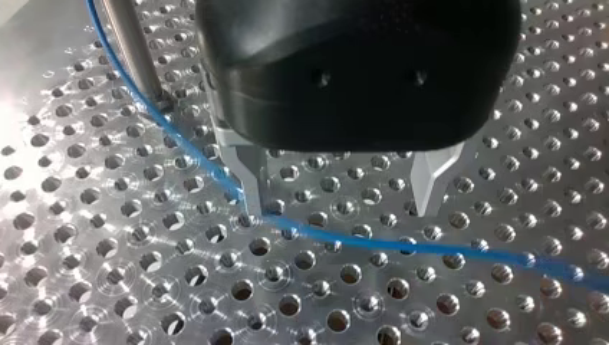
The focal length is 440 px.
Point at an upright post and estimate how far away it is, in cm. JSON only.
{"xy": [132, 49], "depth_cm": 19.4}
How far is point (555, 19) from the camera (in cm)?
27.8
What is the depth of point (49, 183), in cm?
20.2
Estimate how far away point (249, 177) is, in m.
0.151
